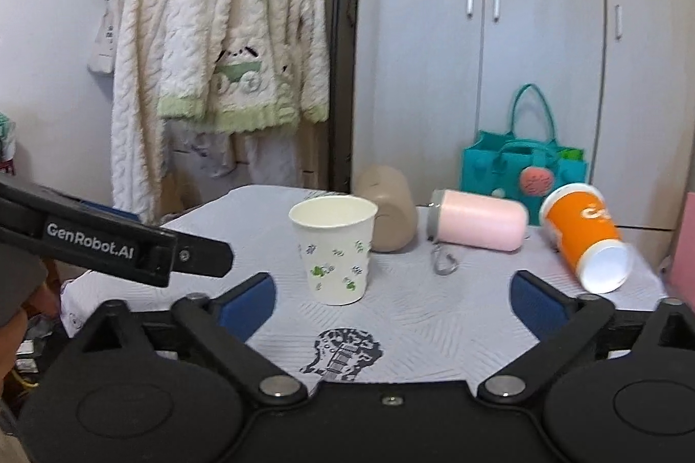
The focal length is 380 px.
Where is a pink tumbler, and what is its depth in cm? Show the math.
Pixel: (469, 220)
Edges: (428, 213), (526, 227)
Apparent size = √((526 − 428)² + (227 − 213)²) = 99 px
Physical size ≈ 11.3 cm
Distance = focal length × physical size ÷ apparent size = 380 × 11.3 ÷ 99 = 43.4 cm
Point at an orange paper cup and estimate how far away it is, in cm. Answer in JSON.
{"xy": [575, 217], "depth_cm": 38.9}
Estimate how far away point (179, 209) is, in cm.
137.7
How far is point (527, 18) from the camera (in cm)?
89.6
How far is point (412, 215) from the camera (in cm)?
39.7
